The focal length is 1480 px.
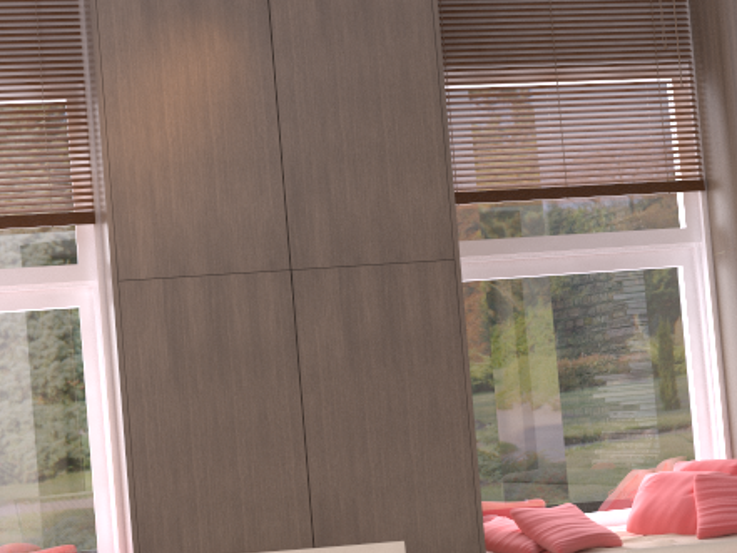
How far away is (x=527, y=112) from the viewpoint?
683cm

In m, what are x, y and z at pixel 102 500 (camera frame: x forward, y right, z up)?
(6.37, -1.14, -0.96)

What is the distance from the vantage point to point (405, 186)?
19.9ft

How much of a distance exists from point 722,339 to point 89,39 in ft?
10.4

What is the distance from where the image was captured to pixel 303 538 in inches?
229

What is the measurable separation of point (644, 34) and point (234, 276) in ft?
7.97

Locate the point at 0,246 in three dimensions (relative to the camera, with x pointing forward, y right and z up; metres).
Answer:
(6.35, -1.56, 0.13)

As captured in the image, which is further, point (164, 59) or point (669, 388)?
point (669, 388)

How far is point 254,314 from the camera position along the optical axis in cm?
588

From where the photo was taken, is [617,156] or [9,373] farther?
[617,156]

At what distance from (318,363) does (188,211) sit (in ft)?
2.59

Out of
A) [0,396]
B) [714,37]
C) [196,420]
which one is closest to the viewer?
[196,420]

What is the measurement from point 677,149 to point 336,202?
193 cm

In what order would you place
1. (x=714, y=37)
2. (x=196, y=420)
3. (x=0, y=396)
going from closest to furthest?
(x=196, y=420), (x=0, y=396), (x=714, y=37)

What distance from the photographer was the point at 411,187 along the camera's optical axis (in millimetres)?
6065

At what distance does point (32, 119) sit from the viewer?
6.34 m

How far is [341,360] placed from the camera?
593 centimetres

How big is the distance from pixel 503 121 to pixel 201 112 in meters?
1.55

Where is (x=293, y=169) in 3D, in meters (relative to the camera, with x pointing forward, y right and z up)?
(5.97, -0.30, 0.43)

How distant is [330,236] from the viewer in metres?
5.97

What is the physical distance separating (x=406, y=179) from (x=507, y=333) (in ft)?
3.70

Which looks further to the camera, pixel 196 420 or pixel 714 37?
pixel 714 37

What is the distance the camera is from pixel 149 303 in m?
5.80
